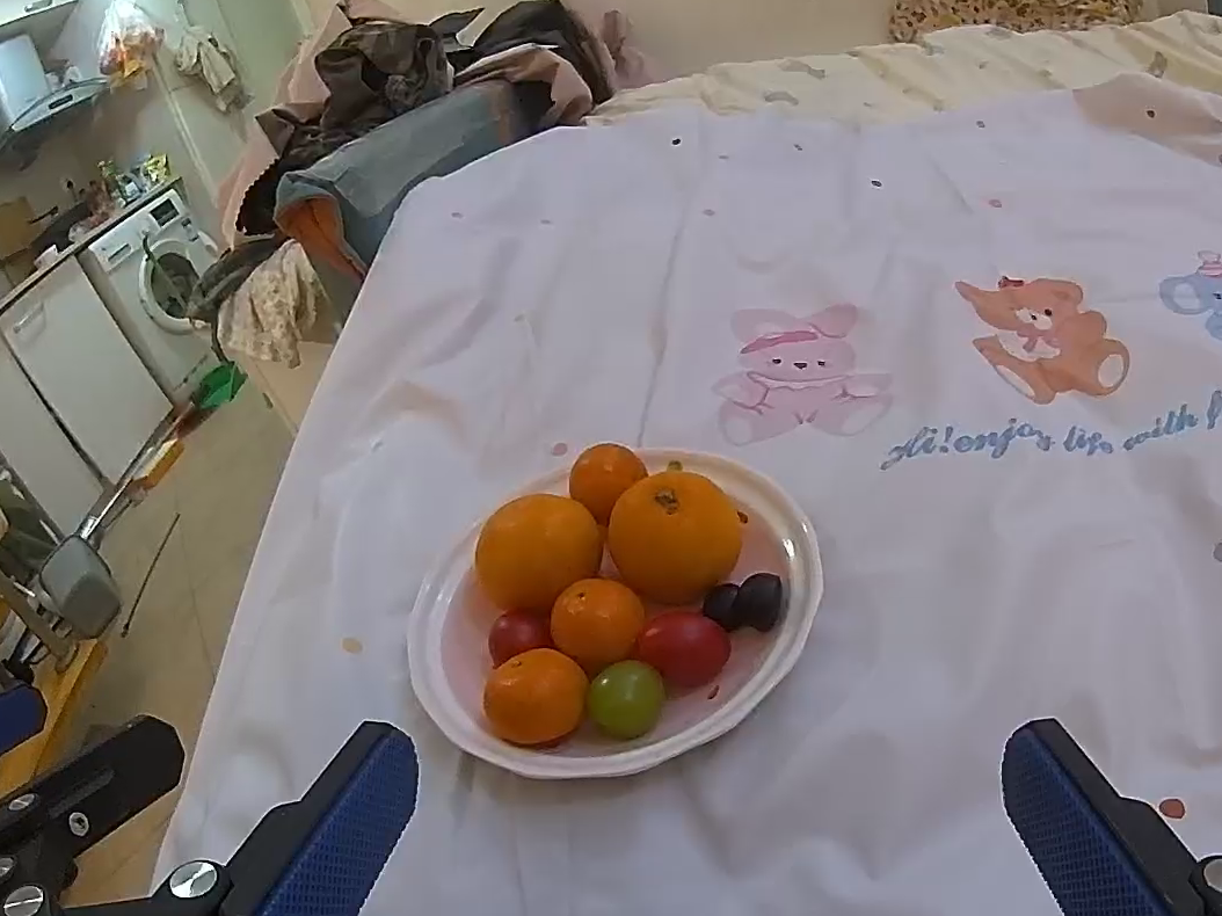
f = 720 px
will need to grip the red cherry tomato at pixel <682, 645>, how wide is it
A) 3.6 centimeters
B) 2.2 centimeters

A

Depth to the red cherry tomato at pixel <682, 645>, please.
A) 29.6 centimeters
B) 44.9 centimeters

A

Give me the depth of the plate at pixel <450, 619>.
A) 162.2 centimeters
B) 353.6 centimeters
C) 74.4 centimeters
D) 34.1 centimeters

D

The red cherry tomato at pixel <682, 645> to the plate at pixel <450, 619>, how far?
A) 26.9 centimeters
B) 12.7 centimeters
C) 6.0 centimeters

B

